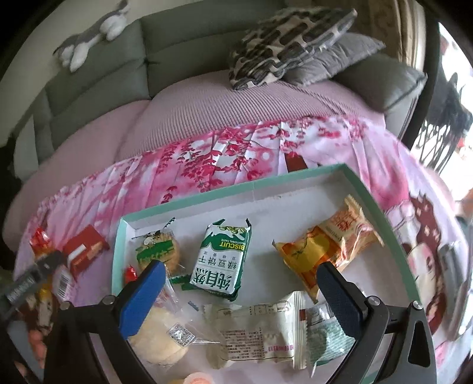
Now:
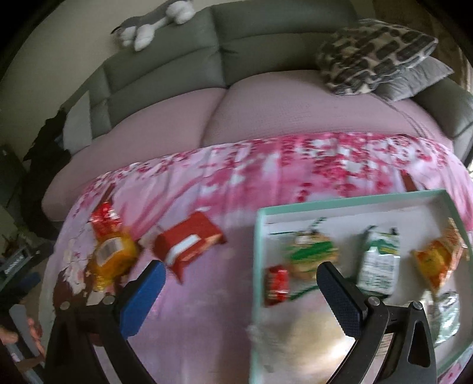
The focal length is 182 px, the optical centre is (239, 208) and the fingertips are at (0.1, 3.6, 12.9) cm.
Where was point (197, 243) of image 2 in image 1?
[84, 250]
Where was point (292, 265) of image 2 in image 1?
[139, 264]
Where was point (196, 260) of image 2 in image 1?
[90, 264]
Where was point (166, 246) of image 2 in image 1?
[66, 255]
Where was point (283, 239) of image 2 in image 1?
[138, 241]
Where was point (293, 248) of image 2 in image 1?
[140, 249]
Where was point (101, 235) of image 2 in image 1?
[36, 255]
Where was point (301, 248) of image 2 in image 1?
[145, 248]
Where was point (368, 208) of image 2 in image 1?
[225, 201]
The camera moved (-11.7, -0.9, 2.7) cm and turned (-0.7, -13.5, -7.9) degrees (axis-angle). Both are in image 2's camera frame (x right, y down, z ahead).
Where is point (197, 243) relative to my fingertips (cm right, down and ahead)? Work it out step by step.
Same point in image 1: (84, 250)
Lens distortion: too large to triangulate
Estimated depth: about 18.0 cm
Right of the camera: about -4.3 cm
Down from the camera: about 3.5 cm
From the fingertips = (right, down, depth) - fingertips = (-4.3, 3.5, 18.0) - (0.1, 3.6, 12.9) = (-4.4, -0.1, 5.1) cm
Between the fingers? no
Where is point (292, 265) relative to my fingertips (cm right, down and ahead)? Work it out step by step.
Same point in image 1: (139, 264)
Lens distortion: too large to triangulate
Estimated depth: about 15.2 cm
Right of the camera: about 4.7 cm
Down from the camera: about 5.0 cm
From the fingertips = (right, down, depth) - fingertips = (4.7, 5.0, 15.2) - (0.1, 3.6, 12.9) = (4.6, 1.4, 2.3) cm
Between the fingers? no
